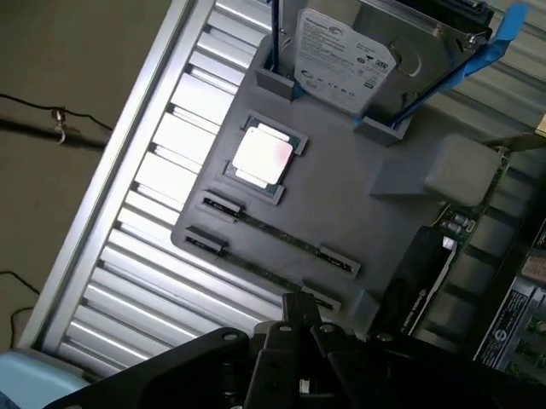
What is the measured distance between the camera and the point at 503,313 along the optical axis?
0.29m

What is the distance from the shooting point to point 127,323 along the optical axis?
31.7cm

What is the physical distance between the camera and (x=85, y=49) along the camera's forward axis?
3.741 ft

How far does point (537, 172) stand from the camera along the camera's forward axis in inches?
11.71

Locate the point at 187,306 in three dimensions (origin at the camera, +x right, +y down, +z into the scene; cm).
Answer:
(-8.0, 9.2, 31.4)

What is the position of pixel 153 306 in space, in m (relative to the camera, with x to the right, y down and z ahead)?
(-0.112, 0.092, 0.314)

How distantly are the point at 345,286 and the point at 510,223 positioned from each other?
0.525 feet

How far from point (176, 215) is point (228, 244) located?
56 mm

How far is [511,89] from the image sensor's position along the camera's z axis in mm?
297

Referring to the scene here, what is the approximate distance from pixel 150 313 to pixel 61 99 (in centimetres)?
114.5

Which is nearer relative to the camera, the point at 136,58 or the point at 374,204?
the point at 374,204

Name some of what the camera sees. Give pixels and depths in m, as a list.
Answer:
- ram [275, 236]: 0.299 m
- processor chip [264, 152]: 0.284 m
- hard drive [341, 55]: 0.203 m
- grey holder [341, 195]: 0.296 m

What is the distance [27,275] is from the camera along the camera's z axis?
1204 mm

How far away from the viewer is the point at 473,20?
0.475 feet

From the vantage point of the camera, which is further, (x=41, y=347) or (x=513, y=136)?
(x=41, y=347)

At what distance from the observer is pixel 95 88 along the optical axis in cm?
113.9

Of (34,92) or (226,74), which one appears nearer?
(226,74)

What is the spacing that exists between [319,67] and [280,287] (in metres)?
0.18
